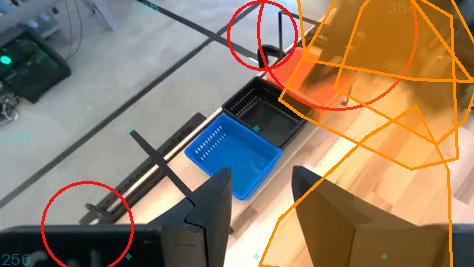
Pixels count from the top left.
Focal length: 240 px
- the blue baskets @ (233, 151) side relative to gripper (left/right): left
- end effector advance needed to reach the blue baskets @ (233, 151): 0.38 m
